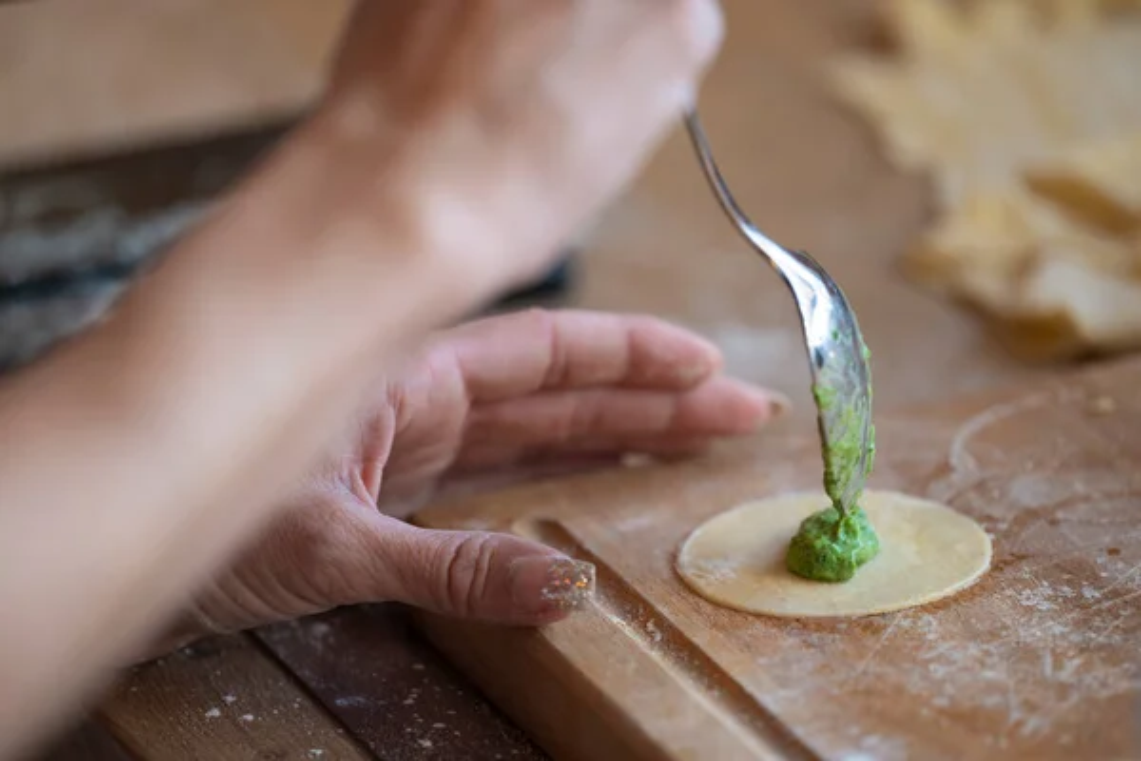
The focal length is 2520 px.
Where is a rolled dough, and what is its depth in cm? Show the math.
Pixel: (879, 586)
Endpoints: (677, 564), (989, 552)
Span in the image = √((989 - 677)² + (564 - 552)²) = 312 px
True span ≈ 7.7 cm
Depth = focal length · true span / span in the image = 2520 · 7.7 / 312 = 62.2 cm
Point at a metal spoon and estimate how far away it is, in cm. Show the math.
Pixel: (818, 339)
Endpoints: (693, 111), (868, 472)
Span in the image = √((868 - 693)² + (472 - 111)²) = 401 px
True span ≈ 9.8 cm
Depth = focal length · true span / span in the image = 2520 · 9.8 / 401 = 61.6 cm
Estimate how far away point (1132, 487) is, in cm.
65.7
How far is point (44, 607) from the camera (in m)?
0.49
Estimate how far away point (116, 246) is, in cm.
85.1
